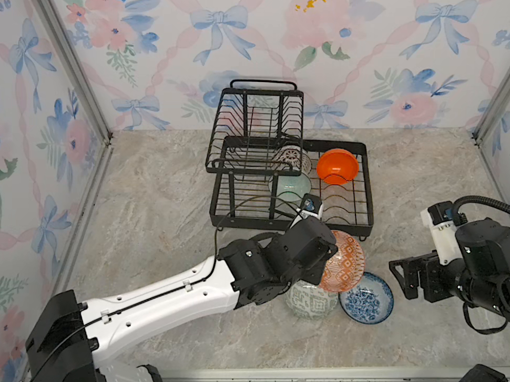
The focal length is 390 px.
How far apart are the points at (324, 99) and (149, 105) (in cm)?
52.6
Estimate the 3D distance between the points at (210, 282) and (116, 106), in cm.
86.4
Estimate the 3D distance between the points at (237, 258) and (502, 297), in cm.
33.1
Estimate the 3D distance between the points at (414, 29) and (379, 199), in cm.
45.1
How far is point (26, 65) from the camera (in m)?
0.876
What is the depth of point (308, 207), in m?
0.653
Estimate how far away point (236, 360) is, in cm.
81.8
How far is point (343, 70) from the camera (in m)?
1.095
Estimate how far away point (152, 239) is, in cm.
99.4
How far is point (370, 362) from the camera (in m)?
0.817
